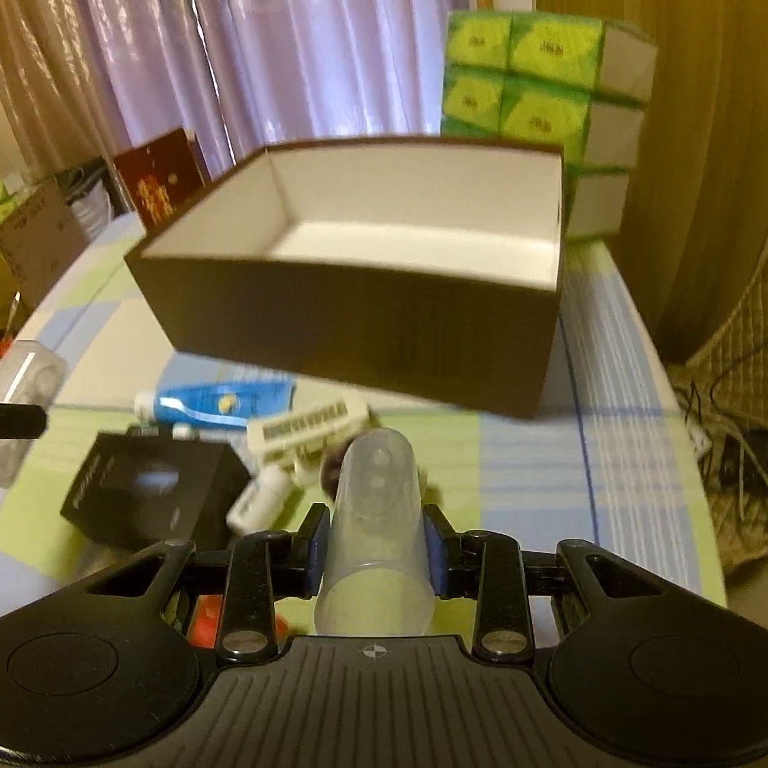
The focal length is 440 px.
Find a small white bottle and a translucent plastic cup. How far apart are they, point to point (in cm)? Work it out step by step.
Small white bottle: pixel (255, 510), depth ≈ 26.5 cm
Translucent plastic cup: pixel (373, 526), depth ≈ 11.6 cm
Offset in the image plane ≈ 8.1 cm
Depth offset = 26.5 - 11.6 = 14.9 cm
Total distance = √(offset in the image plane² + depth offset²) = √(8.1² + 14.9²) = 17.0 cm
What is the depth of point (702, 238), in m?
0.60
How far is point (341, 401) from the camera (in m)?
0.31
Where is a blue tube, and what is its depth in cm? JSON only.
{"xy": [225, 403], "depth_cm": 34.6}
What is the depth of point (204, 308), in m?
0.33
